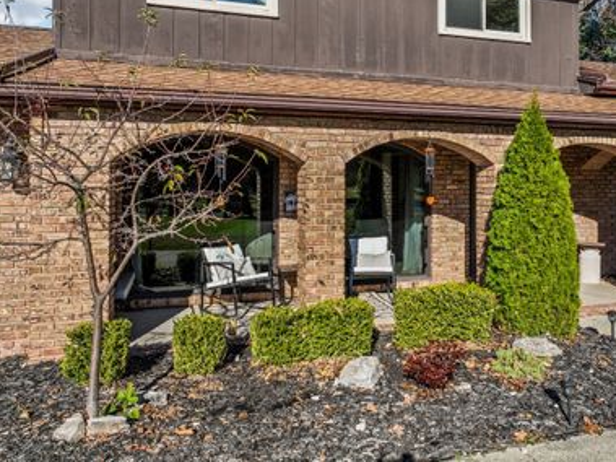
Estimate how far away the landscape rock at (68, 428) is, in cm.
408.0
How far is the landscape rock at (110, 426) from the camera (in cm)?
416.4
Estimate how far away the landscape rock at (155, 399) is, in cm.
470.3
